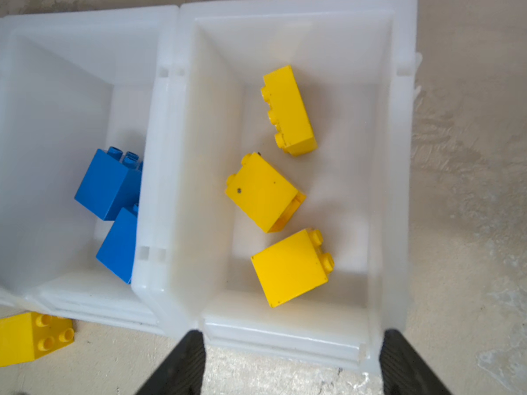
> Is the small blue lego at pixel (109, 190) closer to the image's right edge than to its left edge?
no
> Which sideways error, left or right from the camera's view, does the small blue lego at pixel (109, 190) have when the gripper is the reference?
left
